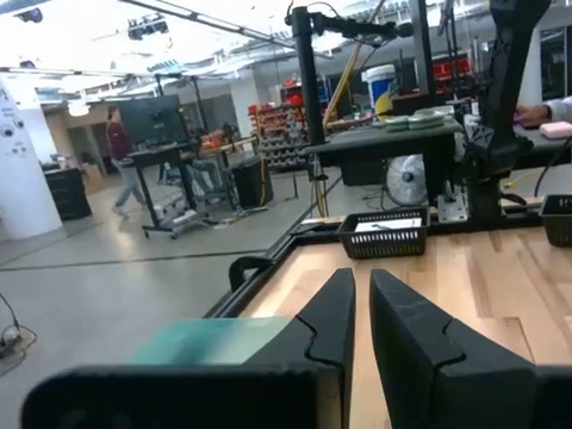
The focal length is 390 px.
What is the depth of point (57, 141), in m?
4.896
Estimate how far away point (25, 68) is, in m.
4.444
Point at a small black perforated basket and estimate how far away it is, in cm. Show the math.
Pixel: (392, 243)
Endpoints: (337, 236), (425, 231)
Apparent size = sqrt((425 - 337)^2 + (236 - 231)^2) = 88 px
Physical size: about 14.2 cm
Depth = focal length * physical size / apparent size = 390 * 14.2 / 88 = 62.9 cm
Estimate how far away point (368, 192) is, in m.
3.806
